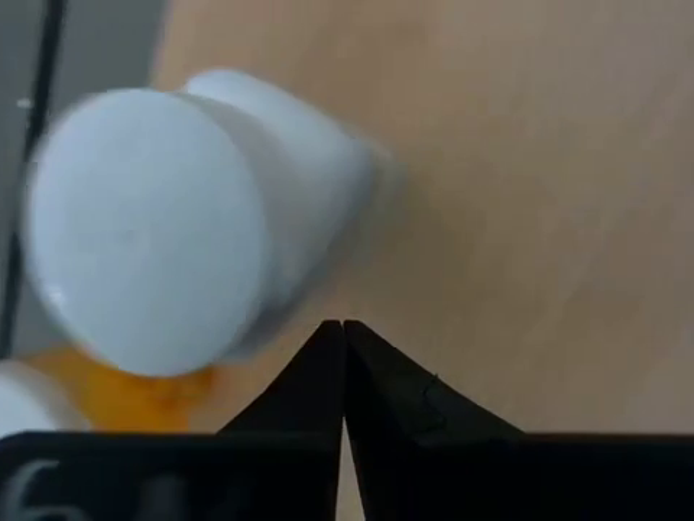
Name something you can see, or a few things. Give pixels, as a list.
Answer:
- white bottle (174, 217)

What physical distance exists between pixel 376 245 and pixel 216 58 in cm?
6.6

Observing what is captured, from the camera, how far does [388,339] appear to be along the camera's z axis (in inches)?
5.12

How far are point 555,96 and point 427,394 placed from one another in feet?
0.26

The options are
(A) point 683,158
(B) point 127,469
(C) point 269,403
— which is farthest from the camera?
(A) point 683,158

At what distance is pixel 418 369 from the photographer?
80 millimetres

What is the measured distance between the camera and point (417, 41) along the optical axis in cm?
11.4

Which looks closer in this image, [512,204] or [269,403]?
[269,403]

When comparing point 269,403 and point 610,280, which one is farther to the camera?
point 610,280

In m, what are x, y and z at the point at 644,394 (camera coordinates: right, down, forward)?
(0.072, 0.033, 0.120)

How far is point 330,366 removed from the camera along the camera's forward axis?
0.264ft

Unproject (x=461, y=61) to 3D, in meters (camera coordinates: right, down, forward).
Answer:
(0.027, -0.047, 0.113)

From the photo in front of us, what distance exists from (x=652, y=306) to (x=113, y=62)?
1.18 metres

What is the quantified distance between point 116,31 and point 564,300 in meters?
1.17

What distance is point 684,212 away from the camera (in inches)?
4.35

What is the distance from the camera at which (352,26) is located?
116mm

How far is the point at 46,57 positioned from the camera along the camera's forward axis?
1.05m

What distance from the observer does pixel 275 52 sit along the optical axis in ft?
0.39
